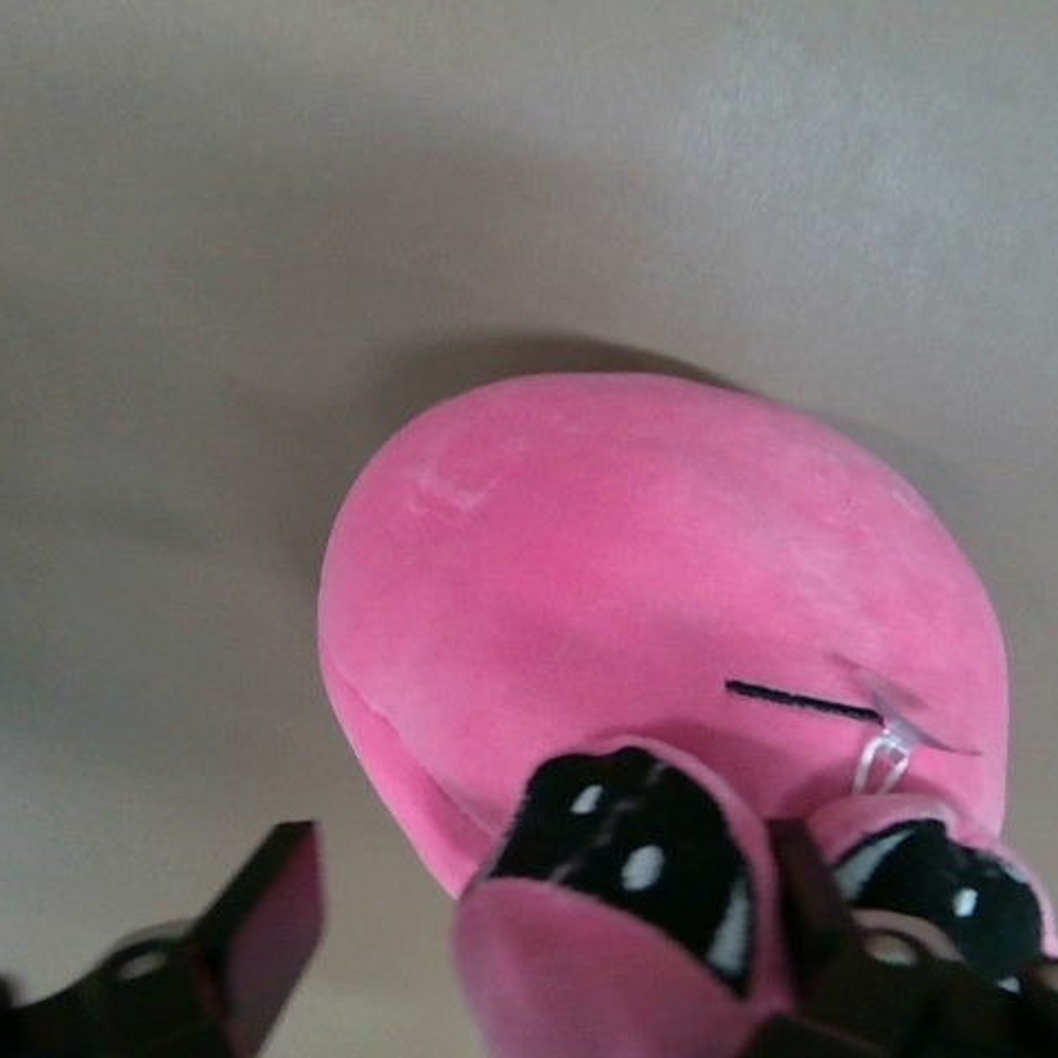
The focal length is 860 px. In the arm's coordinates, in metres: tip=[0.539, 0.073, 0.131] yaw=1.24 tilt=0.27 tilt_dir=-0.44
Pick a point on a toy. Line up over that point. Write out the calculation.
Toy: at (657, 664)
Going straight down, the gripper lands at: (541, 843)
Gap right in the picture ≈ 0.022 m
Gap up in the picture ≈ 0.034 m
Picture right, in the arm's axes = (cos(yaw), sin(yaw)) = (cos(1.24), sin(1.24)) = (0.325, 0.946)
Picture up, in the arm's axes = (-sin(yaw), cos(yaw)) = (-0.946, 0.325)
Move = gap right · picture right + gap up · picture up = 0.022 · (0.325, 0.946) + 0.034 · (-0.946, 0.325) = (-0.025, 0.032) m
Goal = tip + move = (0.539, 0.073) + (-0.025, 0.032) = (0.514, 0.105) m
Distance to move = √((-0.025)² + 0.032²) = 0.041 m
Already lined up (within 0.02 m)? 0.041 ≥ 0.02, so no
